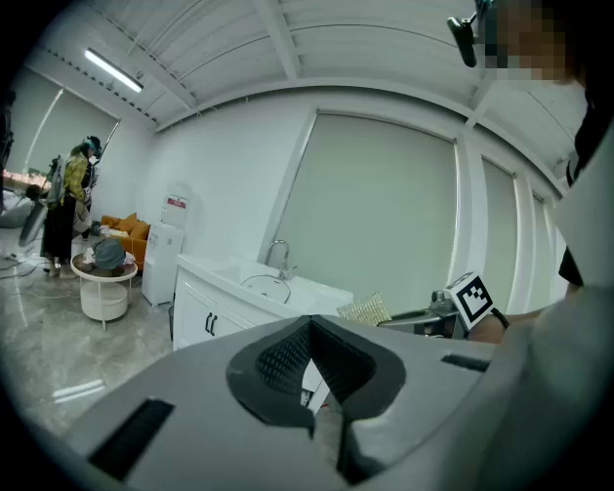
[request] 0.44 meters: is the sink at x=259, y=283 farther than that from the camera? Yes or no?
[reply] Yes.
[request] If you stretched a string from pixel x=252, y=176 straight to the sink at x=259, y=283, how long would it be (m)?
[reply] 0.96 meters.
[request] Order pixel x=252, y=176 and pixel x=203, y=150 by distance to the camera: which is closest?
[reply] Pixel x=252, y=176.
